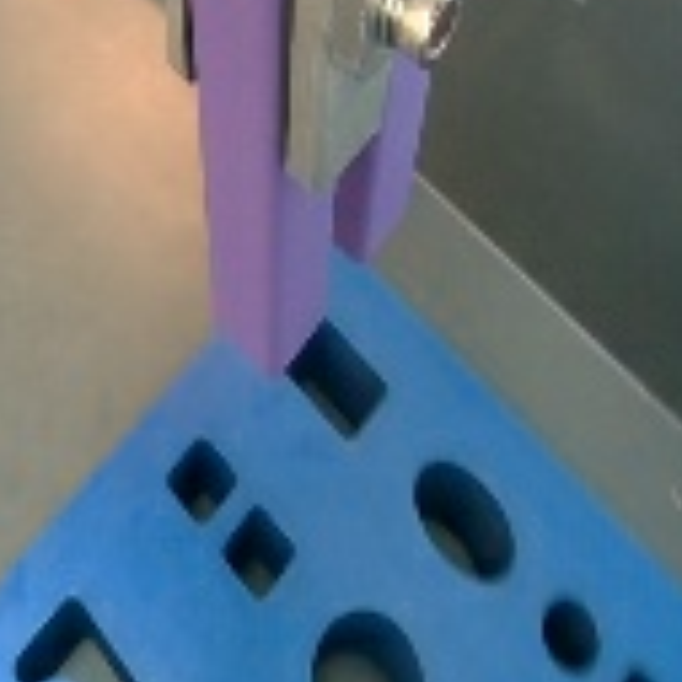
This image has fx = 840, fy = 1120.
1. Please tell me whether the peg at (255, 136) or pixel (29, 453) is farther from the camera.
pixel (29, 453)
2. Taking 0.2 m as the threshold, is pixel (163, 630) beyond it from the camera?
yes
